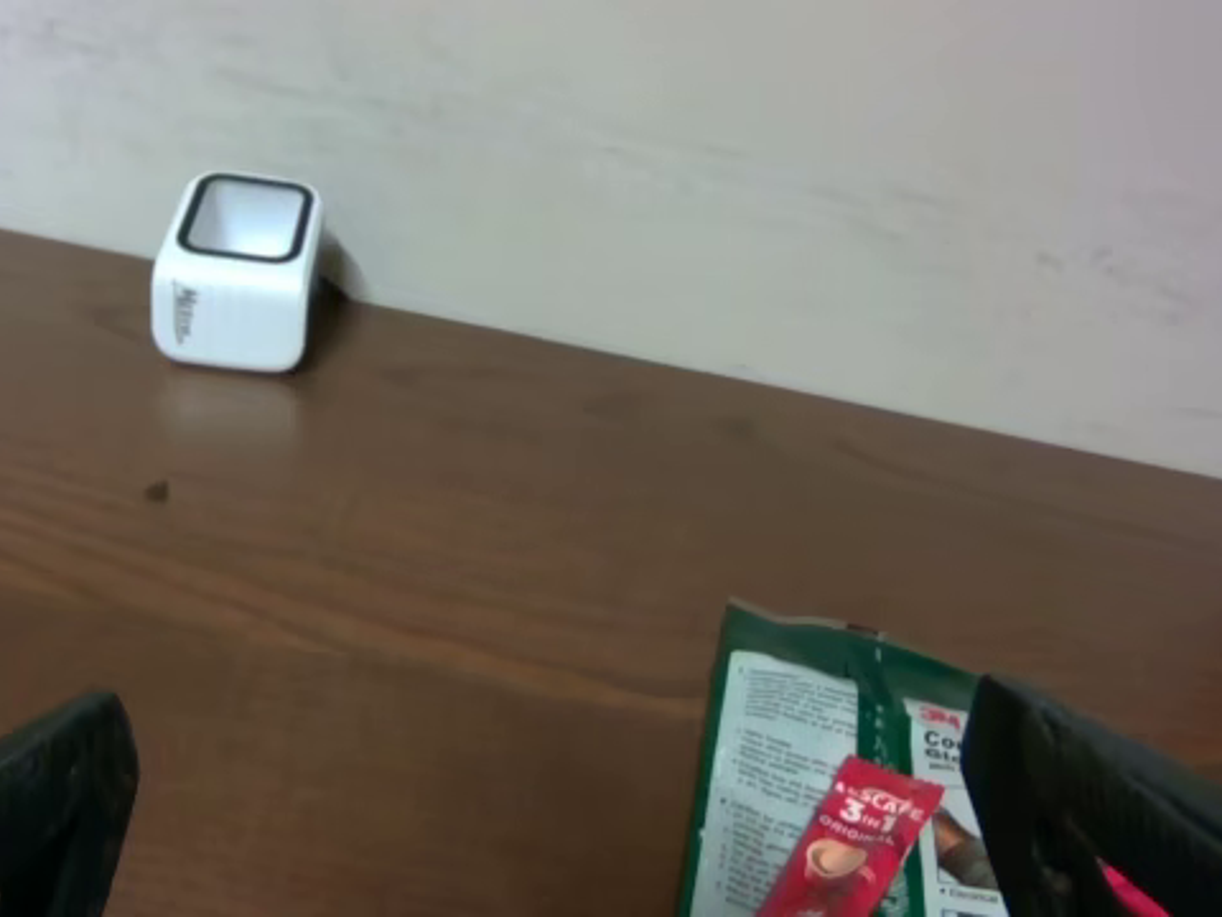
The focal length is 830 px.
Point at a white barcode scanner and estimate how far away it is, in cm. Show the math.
Location: (232, 271)
Edges: (157, 261), (314, 280)
Apparent span = √((314 - 157)² + (280 - 261)²) = 158 px
Real span ≈ 8.7 cm
Depth = focal length · real span / apparent span = 830 · 8.7 / 158 = 45.7 cm
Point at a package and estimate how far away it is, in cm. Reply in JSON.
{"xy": [828, 696], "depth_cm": 32.9}
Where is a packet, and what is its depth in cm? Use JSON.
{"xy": [874, 813], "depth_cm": 28.2}
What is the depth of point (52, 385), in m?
0.452
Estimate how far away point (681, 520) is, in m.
0.440
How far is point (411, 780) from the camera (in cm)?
27.9
